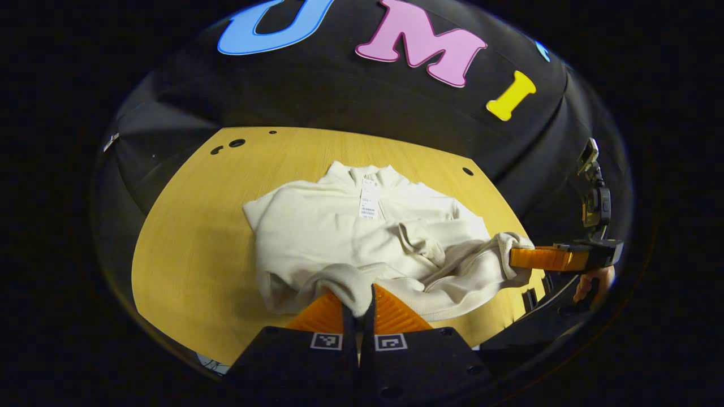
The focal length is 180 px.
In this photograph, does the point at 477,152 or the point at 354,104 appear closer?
the point at 354,104

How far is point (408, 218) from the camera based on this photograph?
35.7 cm

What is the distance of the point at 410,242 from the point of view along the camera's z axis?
27.8 cm

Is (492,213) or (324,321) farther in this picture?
(492,213)

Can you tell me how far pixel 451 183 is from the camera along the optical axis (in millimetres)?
507

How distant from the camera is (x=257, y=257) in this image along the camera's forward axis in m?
0.214

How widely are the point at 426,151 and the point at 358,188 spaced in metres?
0.381

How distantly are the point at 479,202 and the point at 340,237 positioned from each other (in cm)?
46.4

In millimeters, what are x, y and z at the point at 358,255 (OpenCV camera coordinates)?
(-1, 83, 270)

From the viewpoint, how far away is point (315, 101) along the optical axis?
41.8 cm

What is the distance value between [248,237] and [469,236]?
0.412 metres

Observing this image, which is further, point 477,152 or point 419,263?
point 477,152

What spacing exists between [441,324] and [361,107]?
0.620 m

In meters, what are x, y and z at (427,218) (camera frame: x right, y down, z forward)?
(0.144, 0.026, 0.362)

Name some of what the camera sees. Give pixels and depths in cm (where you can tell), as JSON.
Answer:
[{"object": "garment", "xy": [362, 237], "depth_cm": 29.7}, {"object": "desk", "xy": [186, 237]}, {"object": "tag", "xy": [368, 199], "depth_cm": 36.7}]

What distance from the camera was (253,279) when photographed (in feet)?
0.715

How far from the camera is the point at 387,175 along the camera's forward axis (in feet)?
1.375

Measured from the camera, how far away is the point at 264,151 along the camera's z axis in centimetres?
43.0
